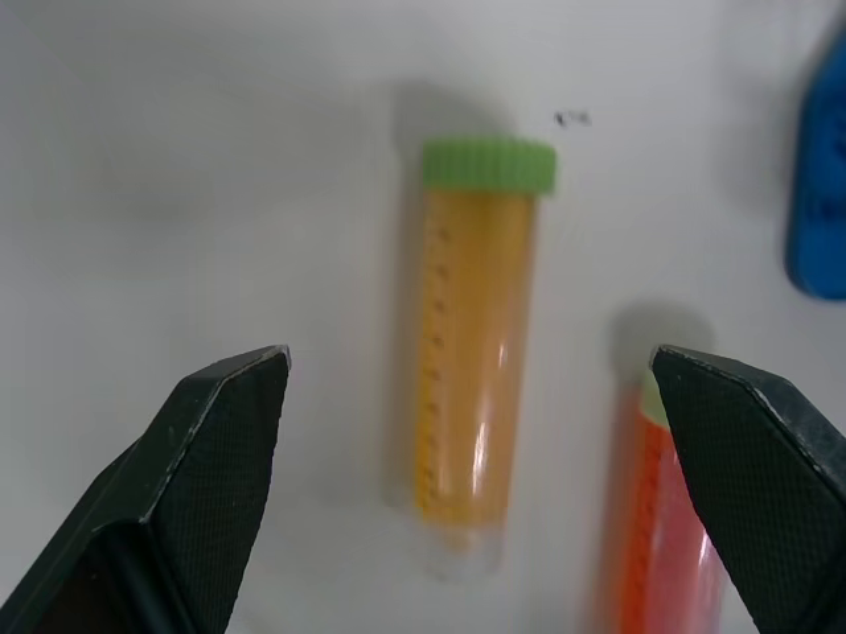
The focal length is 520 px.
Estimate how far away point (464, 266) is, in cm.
13.0
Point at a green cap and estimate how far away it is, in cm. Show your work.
Position in the image: (506, 165)
Edges: (422, 161), (554, 167)
Span in pixels = √((554 − 422)² + (167 − 161)²) = 132 px
Physical span ≈ 3.3 cm
Depth = focal length × physical span ÷ span in pixels = 520 × 3.3 ÷ 132 = 13.0 cm
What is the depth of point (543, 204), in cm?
14.5
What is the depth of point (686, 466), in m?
0.089
